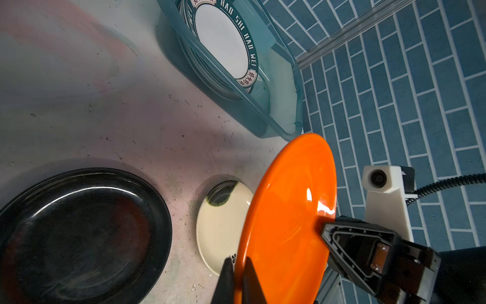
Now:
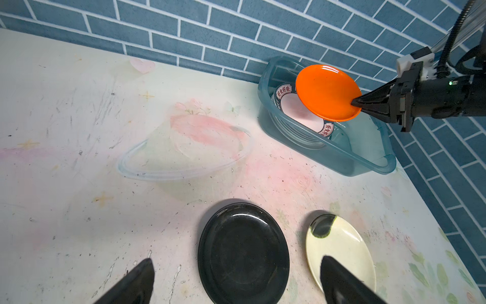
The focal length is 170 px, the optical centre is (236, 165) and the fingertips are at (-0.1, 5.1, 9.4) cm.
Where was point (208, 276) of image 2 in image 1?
[15, 293]
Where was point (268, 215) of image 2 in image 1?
[148, 187]
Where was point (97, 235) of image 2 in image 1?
out of view
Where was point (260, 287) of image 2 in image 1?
[122, 284]
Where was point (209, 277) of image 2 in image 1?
[16, 293]
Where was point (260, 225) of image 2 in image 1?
[131, 201]
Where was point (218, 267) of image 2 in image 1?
[38, 275]
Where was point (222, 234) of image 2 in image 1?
[54, 220]
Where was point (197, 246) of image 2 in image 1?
out of view
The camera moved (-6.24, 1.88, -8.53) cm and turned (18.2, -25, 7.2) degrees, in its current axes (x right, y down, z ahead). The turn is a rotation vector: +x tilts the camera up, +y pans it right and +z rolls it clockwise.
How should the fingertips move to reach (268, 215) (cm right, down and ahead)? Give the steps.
Match in image 1: (148, 187)
Lens distortion: small
With the camera's turn undone = (148, 187) rotated by (-18.2, 25, -7.2) degrees = (232, 247)
Disparity in x = 232 - 268 = -36 px
Pixels from centre = 232 - 236 = -4 px
Depth = (focal length · move right - pixels from centre · move ahead) / disparity = (170 · (-6.24) - (-4) · (-8.53)) / (-36) = (-1060.8 - 34.12) / (-36) = -1094.92 / (-36) = 30.4 cm
Right of the camera ≈ 5.8 cm
Down from the camera ≈ 8.3 cm
Offset = (right, down, depth) - fingertips = (5.8, 8.3, 30.4) - (-0.1, 5.1, 9.4) = (5.9, 3.2, 21.0) cm
Between the fingers? no
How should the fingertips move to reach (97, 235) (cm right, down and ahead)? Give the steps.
Match in image 1: out of view, so can't triangulate
Depth ≈ 23.2 cm
Right of the camera ≈ -19.0 cm
Down from the camera ≈ 8.7 cm
Offset = (right, down, depth) - fingertips = (-19.0, 8.7, 23.2) - (-0.1, 5.1, 9.4) = (-18.9, 3.6, 13.8) cm
Between the fingers? no
